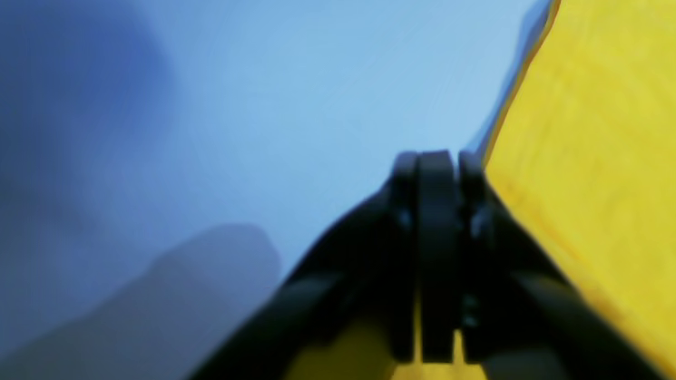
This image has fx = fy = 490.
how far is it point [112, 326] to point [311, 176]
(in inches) ~3 inches
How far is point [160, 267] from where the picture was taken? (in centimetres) I'd estimate 19 centimetres.
